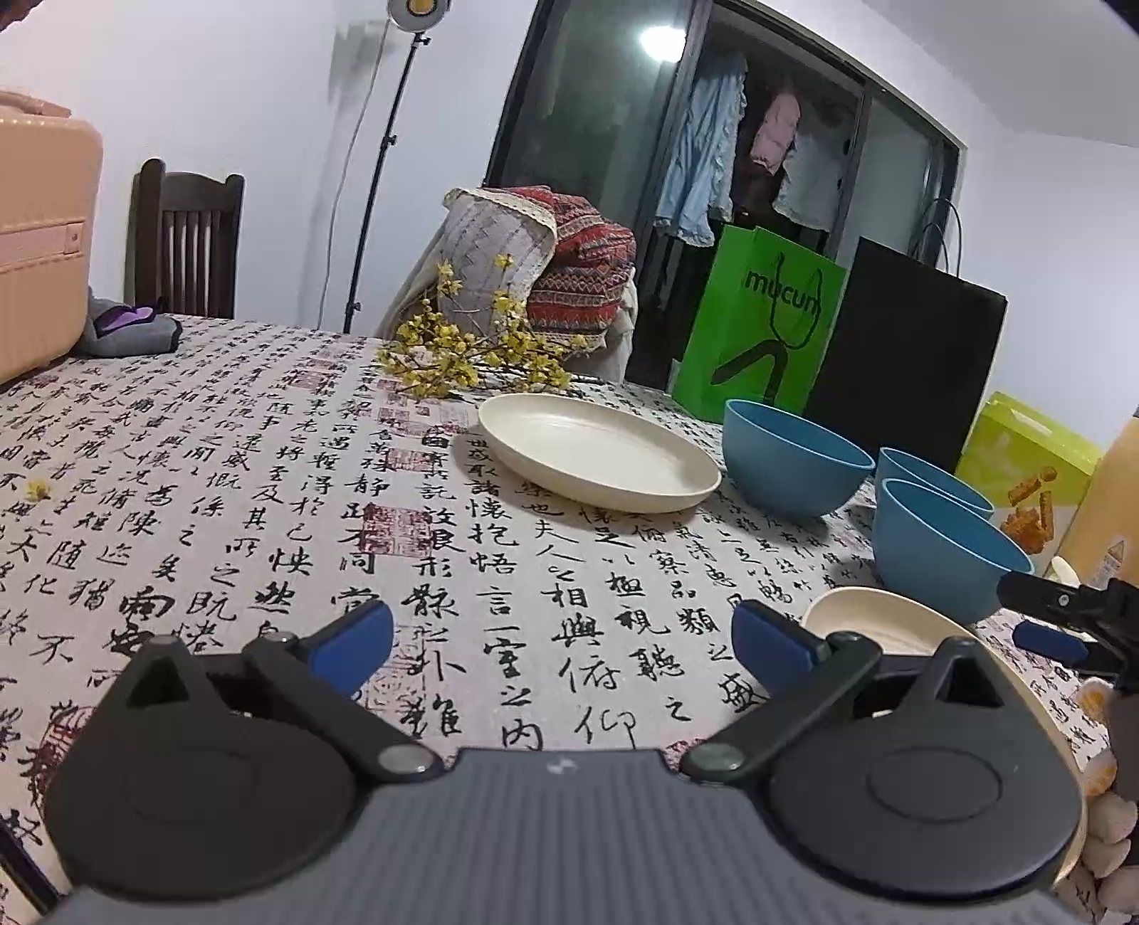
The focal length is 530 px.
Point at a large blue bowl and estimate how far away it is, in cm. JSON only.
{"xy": [789, 467], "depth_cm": 41.0}
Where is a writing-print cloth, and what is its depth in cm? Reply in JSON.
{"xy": [247, 483], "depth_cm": 28.4}
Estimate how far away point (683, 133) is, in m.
2.460
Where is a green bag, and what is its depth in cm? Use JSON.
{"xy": [769, 303], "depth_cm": 66.4}
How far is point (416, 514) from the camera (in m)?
0.308
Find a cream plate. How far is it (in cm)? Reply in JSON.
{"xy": [595, 454], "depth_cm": 48.1}
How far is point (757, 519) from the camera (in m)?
0.440
